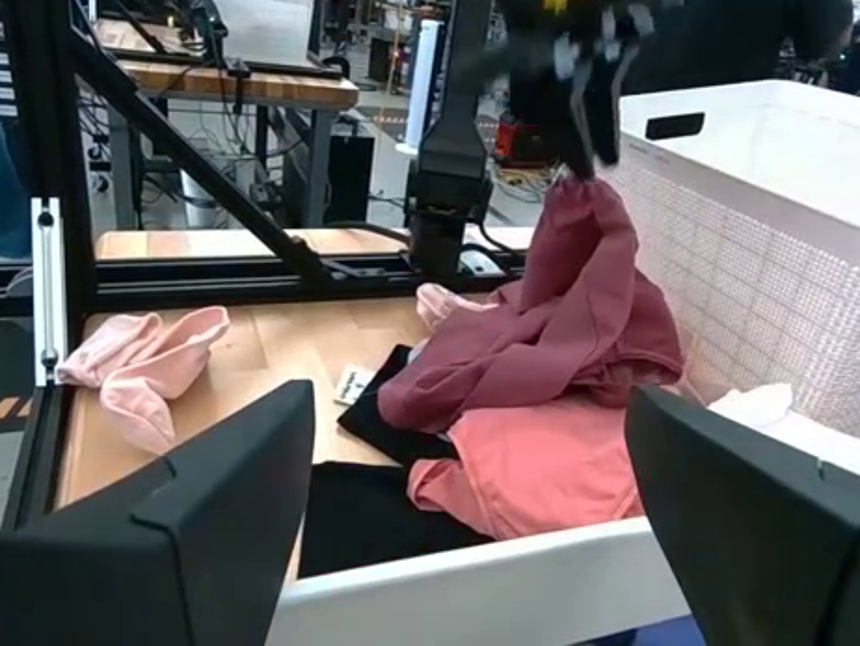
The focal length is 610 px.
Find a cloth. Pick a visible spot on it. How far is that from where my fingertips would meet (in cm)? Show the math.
Where the fingertips would meet: at (478, 416), depth ~ 10.9 cm
Cloth: at (576, 330), depth ~ 40.0 cm
Ahead = object depth - fingertip depth = 40.0 - 10.9 = 29.1 cm
Right of the fingertips ~ 9.2 cm
Down from the fingertips ~ -0.7 cm
Total distance = sqrt(ahead**2 + right**2 + down**2) = sqrt(29.1**2 + 9.2**2 + (-0.7)**2) = 30.5 cm
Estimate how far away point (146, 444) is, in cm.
39.0
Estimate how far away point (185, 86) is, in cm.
167.2
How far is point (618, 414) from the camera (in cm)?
39.9
